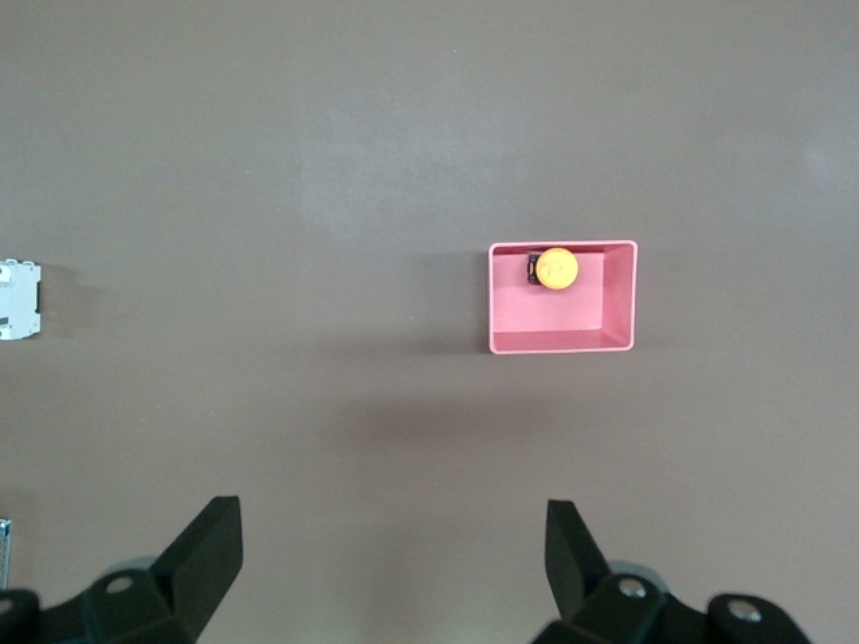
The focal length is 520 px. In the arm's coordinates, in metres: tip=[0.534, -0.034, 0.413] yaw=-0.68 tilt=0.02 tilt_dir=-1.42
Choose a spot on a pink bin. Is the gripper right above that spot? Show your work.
Pink bin: at (565, 348)
Where the gripper would land: (414, 330)
Offset right in the picture ≈ 0.152 m
Offset up in the picture ≈ -0.013 m
Picture right, in the arm's axes = (cos(yaw), sin(yaw)) = (cos(-0.68), sin(-0.68)) = (0.778, -0.629)
Picture up, in the arm's axes = (-sin(yaw), cos(yaw)) = (0.629, 0.778)
Move = offset right × picture right + offset up × picture up = 0.152 × (0.778, -0.629) + (-0.013) × (0.629, 0.778) = (0.110, -0.106) m
Target = tip + move = (0.534, -0.034) + (0.110, -0.106) = (0.644, -0.140) m
Length of the move = √(0.110² + (-0.106)²) = 0.153 m
Lined up (within 0.02 m)? 0.153 ≥ 0.02, so no
